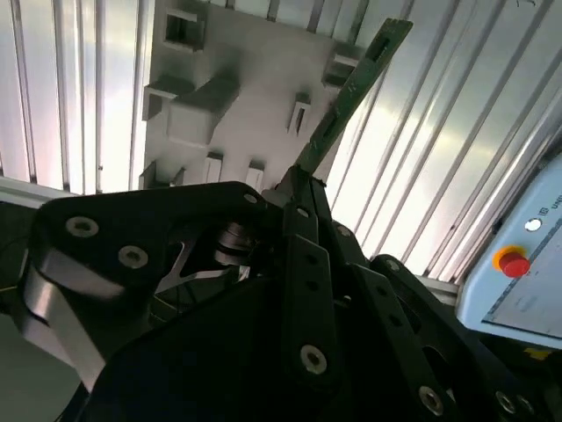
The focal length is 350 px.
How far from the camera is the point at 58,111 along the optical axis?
14.86 inches

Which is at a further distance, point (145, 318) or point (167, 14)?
point (167, 14)

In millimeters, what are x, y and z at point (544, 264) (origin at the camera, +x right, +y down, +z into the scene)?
(322, 68, 417)

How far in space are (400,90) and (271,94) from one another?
5.21 inches

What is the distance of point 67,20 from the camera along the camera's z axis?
1.091 feet

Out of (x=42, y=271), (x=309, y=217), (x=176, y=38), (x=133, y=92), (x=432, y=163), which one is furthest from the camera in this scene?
(x=432, y=163)

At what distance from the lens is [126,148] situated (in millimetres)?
397

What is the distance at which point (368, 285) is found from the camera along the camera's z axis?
95 mm

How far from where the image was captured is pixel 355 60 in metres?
0.30

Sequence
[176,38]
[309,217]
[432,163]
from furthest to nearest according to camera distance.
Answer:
[432,163] → [176,38] → [309,217]

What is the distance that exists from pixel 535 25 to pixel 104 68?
41.9 centimetres

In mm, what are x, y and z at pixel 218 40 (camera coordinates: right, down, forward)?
(-59, -161, 331)

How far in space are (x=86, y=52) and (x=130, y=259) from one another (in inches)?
14.21

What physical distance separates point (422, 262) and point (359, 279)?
15.97 inches

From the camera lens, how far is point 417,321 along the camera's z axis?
0.347ft

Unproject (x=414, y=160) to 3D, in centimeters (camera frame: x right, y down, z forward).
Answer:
(15.2, -5.4, 39.2)

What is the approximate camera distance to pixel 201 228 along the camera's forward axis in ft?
0.33

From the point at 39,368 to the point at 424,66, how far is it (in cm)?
190.4

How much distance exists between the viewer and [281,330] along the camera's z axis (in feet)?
0.23

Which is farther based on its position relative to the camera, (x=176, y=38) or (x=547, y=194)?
(x=547, y=194)

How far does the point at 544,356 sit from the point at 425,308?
71.94 inches

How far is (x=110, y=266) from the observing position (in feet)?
0.23

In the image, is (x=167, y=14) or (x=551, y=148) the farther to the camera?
(x=551, y=148)
